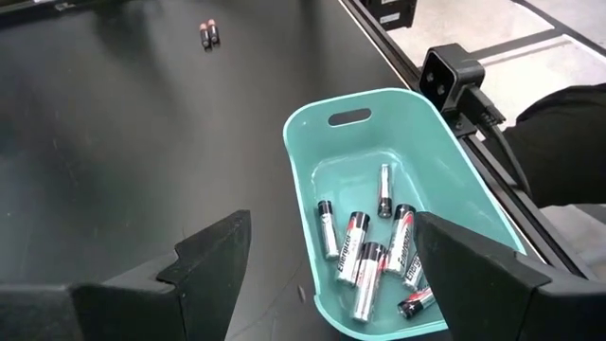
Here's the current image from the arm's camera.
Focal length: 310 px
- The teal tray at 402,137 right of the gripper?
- Yes
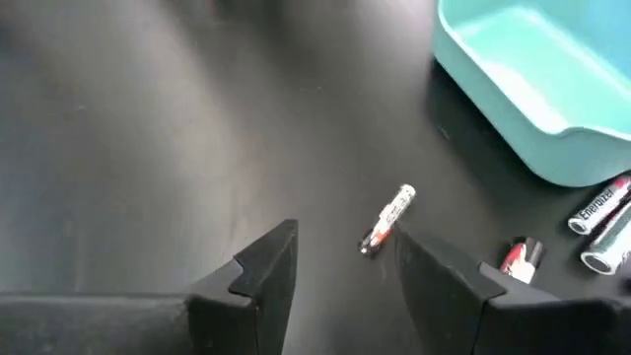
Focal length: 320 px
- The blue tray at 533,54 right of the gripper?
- Yes
